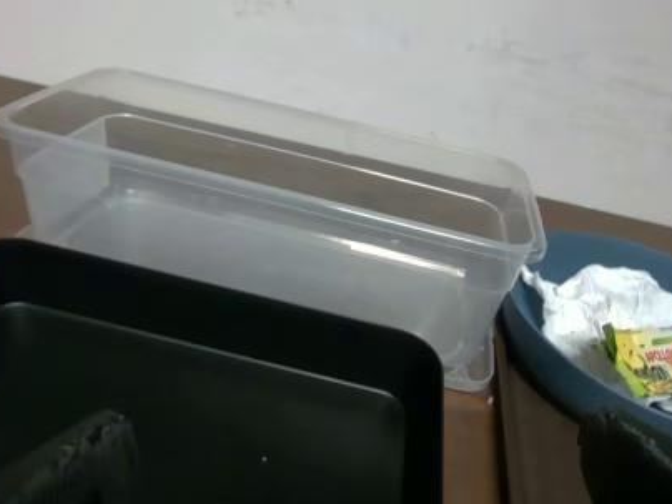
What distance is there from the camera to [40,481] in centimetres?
7.6

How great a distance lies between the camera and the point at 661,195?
0.598 meters

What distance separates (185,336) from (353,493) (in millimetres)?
135

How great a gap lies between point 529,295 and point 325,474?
21.5 cm

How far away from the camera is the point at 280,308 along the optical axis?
12.22 inches

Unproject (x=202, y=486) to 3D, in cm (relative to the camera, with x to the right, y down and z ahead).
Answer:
(-6.2, 10.9, 25.3)

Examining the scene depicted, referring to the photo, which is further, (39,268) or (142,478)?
(39,268)

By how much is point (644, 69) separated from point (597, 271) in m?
0.256

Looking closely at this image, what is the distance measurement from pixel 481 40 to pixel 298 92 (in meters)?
0.201

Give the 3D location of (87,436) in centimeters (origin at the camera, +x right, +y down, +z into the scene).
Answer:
(-4.0, 2.9, 8.8)

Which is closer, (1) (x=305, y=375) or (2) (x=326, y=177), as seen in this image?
(1) (x=305, y=375)

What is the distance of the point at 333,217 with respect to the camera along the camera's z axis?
0.947ft

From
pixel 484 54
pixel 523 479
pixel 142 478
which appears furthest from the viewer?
pixel 484 54

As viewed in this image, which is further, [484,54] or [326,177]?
[484,54]

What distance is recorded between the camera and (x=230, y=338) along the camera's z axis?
323 millimetres

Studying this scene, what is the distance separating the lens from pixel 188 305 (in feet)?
1.043

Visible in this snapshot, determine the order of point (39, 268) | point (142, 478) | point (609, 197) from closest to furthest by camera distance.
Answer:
point (142, 478)
point (39, 268)
point (609, 197)

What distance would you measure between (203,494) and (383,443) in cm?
9.5

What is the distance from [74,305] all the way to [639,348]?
0.357 metres

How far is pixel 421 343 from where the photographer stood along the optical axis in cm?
30.2

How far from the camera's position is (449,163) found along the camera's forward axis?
0.398 meters

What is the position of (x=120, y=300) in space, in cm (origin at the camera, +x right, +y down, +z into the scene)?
(-12.7, 2.8, 32.4)

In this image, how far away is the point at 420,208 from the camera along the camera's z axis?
434 millimetres
